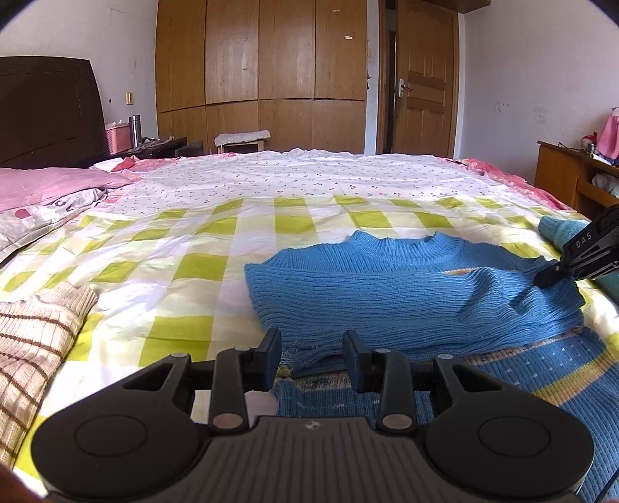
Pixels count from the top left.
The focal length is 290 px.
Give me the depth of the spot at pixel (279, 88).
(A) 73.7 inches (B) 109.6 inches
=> A
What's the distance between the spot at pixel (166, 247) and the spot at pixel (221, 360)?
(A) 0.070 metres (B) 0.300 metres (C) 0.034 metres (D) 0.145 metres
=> B
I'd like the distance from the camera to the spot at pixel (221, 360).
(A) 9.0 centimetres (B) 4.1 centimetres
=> A
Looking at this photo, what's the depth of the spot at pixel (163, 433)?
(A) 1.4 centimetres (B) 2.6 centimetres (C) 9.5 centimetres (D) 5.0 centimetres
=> D
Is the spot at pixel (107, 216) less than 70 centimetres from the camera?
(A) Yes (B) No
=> A
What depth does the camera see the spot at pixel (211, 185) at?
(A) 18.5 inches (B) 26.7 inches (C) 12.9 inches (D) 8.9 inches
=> B
